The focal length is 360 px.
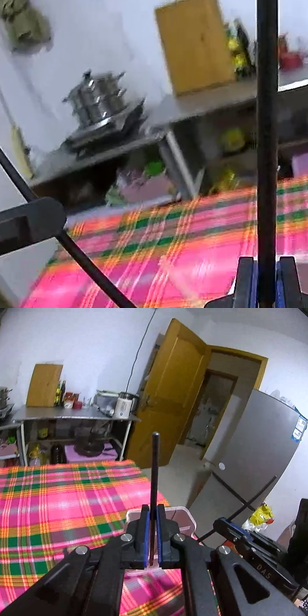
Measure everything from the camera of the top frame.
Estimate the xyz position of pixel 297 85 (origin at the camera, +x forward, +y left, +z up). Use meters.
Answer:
(1.182, -0.491, 0.246)

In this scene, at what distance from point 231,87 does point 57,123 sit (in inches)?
38.87

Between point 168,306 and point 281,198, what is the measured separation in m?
0.28

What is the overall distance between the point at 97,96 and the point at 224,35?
61.3 cm

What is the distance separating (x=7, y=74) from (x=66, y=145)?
1.652 ft

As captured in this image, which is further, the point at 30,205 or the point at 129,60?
the point at 129,60

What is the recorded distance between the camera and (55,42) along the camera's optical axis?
6.021ft

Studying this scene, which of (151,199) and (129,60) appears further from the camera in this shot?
(129,60)

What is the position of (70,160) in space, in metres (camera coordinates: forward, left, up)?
(1.589, 0.375, -0.024)

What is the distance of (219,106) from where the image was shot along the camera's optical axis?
1.29 m

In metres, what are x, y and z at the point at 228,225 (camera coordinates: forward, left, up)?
(0.587, -0.122, -0.120)

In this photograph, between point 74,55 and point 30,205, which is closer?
point 30,205

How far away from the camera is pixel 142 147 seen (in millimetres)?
1481

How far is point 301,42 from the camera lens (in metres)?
1.47

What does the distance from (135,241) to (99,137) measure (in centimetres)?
83.1

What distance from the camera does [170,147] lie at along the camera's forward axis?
1399mm

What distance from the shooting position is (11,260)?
1.48 metres

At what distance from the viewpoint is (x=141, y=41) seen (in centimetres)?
173.1

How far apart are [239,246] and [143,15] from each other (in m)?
1.43

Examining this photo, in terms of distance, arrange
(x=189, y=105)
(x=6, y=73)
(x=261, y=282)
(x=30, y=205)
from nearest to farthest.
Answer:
(x=261, y=282), (x=30, y=205), (x=189, y=105), (x=6, y=73)

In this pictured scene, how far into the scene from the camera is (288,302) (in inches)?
3.31

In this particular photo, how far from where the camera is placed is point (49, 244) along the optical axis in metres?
1.68

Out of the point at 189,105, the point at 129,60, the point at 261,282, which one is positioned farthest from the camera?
the point at 129,60
